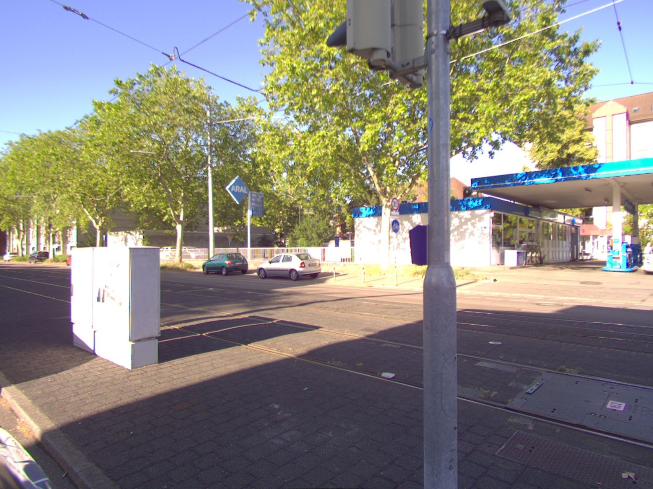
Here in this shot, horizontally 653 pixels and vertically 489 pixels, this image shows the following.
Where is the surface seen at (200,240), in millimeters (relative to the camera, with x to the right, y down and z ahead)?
(-15595, -463, 50482)

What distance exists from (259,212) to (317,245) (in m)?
5.30

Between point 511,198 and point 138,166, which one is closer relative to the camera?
point 511,198

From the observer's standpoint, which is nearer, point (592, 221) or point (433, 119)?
point (433, 119)

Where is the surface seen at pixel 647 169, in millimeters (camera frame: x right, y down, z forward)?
(14174, -3204, 17797)

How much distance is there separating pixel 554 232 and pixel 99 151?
117 ft

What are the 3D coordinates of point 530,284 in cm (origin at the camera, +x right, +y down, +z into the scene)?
(816, 155, 1618)

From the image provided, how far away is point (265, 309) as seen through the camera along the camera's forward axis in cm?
937

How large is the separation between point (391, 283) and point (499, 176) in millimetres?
9092

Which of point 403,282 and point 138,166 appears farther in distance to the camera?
point 138,166

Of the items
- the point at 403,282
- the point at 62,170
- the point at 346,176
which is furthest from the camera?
the point at 62,170

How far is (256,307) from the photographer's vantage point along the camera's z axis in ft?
31.6

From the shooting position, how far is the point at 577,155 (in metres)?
48.0

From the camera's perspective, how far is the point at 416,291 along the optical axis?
15648 mm

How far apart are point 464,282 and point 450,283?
0.63m

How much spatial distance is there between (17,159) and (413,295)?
2096 inches

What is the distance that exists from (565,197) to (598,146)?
30.3 meters

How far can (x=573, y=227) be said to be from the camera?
39450 millimetres

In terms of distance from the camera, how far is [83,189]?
39490mm

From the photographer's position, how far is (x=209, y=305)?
10081mm

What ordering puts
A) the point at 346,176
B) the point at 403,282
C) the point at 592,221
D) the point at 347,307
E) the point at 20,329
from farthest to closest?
the point at 592,221, the point at 346,176, the point at 403,282, the point at 347,307, the point at 20,329

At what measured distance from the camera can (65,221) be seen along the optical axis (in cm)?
4487

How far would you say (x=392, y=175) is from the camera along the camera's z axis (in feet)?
67.7
